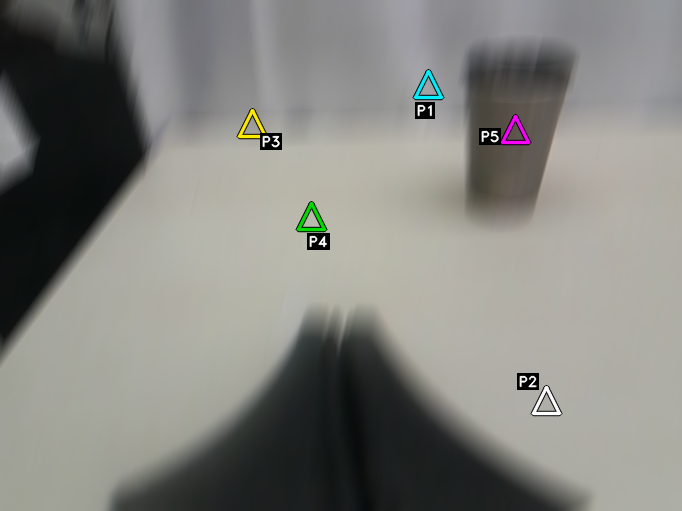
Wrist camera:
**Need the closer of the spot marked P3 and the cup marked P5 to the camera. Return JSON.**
{"estimate": "cup marked P5"}

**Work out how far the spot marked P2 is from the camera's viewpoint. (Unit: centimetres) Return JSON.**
{"estimate_cm": 33.7}

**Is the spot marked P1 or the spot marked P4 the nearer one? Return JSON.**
{"estimate": "spot marked P4"}

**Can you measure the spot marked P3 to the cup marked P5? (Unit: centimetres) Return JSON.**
{"estimate_cm": 34.5}

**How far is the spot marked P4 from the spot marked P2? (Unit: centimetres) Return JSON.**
{"estimate_cm": 26.5}

